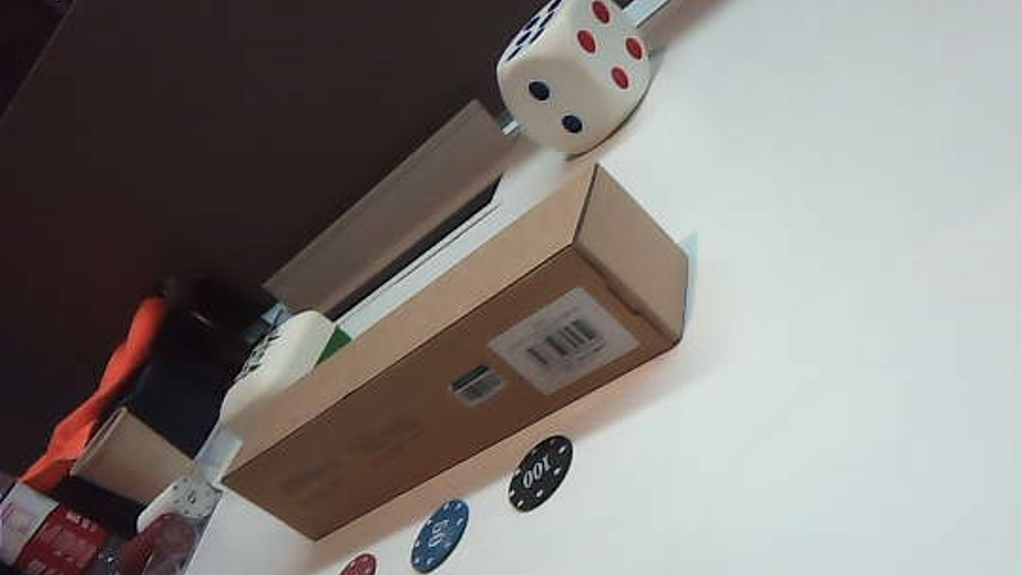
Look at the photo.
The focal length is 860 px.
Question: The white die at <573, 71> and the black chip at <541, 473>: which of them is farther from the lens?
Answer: The white die is further.

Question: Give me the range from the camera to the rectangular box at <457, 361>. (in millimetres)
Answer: Roughly 402 millimetres.

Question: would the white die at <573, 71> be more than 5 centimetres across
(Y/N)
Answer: Y.

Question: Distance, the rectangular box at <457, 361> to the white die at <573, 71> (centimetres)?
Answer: Looks like 27 centimetres.

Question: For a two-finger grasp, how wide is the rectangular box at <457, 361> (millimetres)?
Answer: Something like 92 millimetres.

